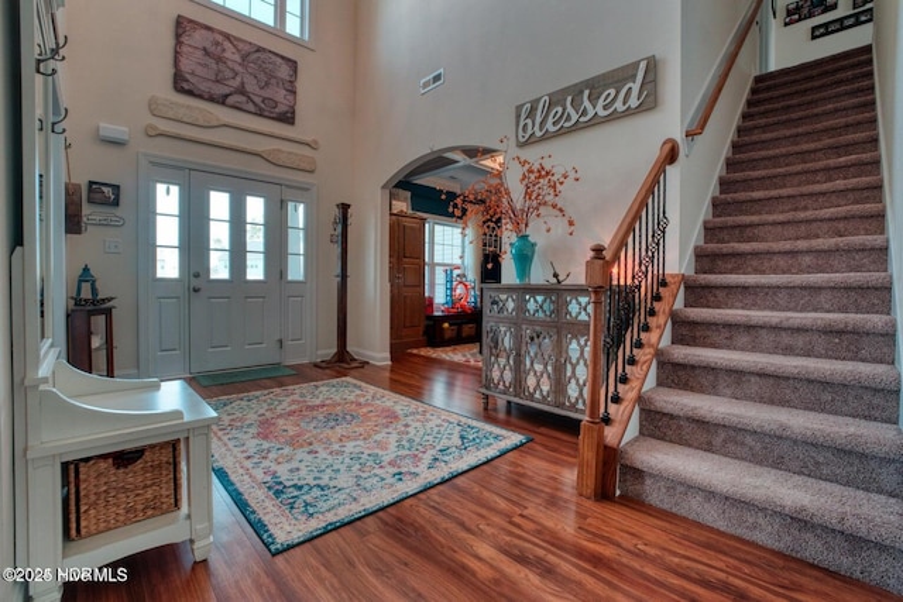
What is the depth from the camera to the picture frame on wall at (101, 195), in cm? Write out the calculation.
Opposite edges: (86, 193), (120, 193)
Actual size parallel to the image plane: about 30.2 cm
Apparent size = 120 - 86 = 34 px
Focal length: about 410 px
Distance from the camera = focal length * actual size / apparent size = 410 * 30.2 / 34 = 364.2 cm
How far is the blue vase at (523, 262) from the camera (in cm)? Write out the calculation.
Opposite edges: (527, 234), (519, 283)
Actual size parallel to the image plane: about 37.7 cm
Apparent size = sqrt((527 - 519)^2 + (283 - 234)^2) = 50 px
Distance from the camera = focal length * actual size / apparent size = 410 * 37.7 / 50 = 309.1 cm
